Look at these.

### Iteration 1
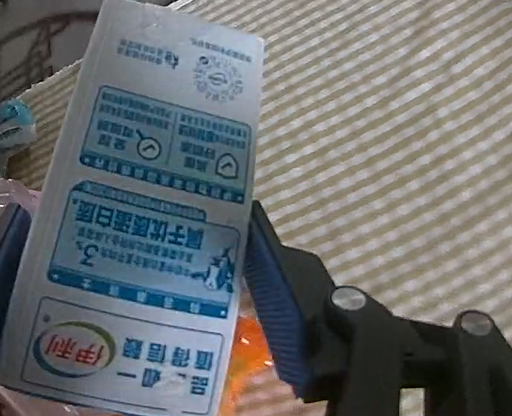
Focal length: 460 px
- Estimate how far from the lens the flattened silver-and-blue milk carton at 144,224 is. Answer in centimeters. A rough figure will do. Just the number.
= 10
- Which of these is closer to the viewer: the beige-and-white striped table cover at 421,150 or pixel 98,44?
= pixel 98,44
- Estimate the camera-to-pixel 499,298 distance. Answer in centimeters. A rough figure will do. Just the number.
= 22
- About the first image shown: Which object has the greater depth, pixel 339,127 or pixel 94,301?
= pixel 339,127
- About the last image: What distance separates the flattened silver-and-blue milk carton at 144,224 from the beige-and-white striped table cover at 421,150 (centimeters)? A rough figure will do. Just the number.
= 20

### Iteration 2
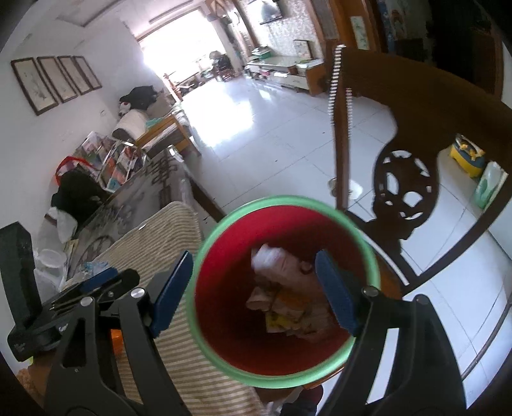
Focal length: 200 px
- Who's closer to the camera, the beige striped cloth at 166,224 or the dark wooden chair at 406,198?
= dark wooden chair
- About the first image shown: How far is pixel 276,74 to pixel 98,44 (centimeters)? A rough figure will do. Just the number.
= 20
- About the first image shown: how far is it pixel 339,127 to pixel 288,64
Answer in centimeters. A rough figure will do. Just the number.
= 6
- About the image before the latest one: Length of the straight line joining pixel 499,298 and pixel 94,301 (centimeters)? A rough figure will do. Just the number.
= 21
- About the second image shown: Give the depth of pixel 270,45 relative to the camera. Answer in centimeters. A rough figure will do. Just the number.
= 258
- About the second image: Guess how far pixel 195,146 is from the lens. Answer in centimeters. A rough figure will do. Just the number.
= 215
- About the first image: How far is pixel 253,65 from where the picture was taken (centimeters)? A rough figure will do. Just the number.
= 13
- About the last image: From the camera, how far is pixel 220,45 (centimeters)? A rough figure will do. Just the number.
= 360
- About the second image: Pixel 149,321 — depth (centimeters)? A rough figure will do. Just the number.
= 6
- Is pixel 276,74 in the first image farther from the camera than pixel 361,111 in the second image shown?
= no
